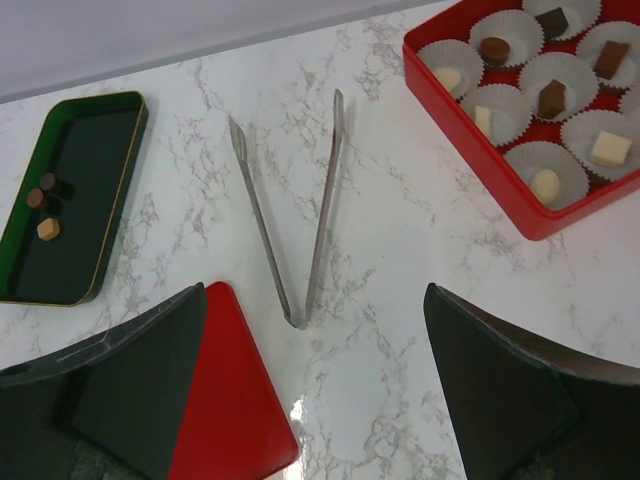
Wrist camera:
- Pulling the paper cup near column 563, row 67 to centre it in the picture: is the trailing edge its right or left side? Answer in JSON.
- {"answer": "right"}
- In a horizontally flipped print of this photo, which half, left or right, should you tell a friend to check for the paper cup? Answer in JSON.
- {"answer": "left"}
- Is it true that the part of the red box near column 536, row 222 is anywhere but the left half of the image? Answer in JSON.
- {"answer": "yes"}
